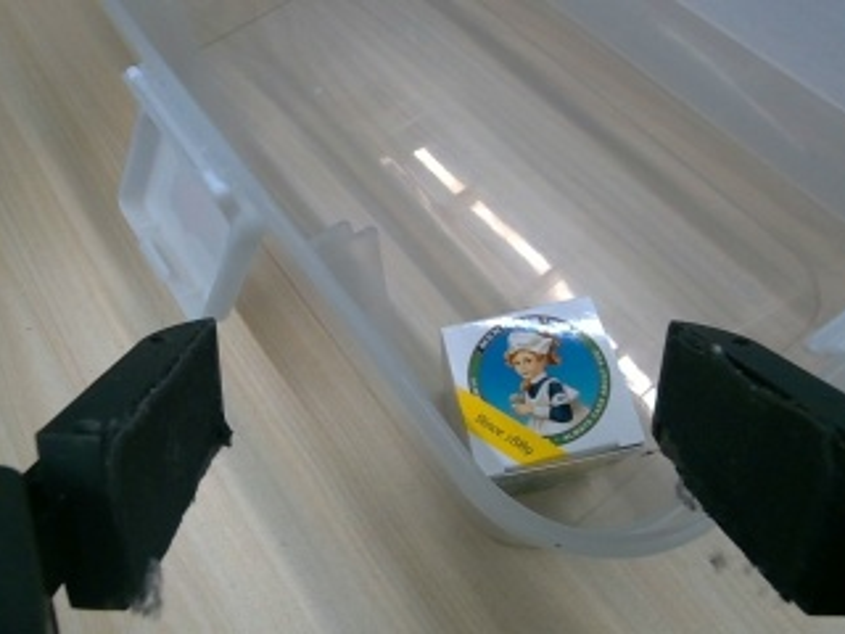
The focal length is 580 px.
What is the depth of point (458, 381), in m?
0.160
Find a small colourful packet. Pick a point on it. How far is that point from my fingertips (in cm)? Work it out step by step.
Where the fingertips would meet: pixel (432, 350), depth ≈ 11.2 cm
Small colourful packet: pixel (542, 392), depth ≈ 15.5 cm
Ahead = object depth - fingertip depth = 15.5 - 11.2 = 4.3 cm
Right of the fingertips ≈ 3.3 cm
Down from the fingertips ≈ 1.4 cm
Distance = sqrt(ahead^2 + right^2 + down^2) = sqrt(4.3^2 + 3.3^2 + 1.4^2) = 5.6 cm
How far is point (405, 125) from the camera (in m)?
0.285
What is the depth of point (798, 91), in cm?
27.5
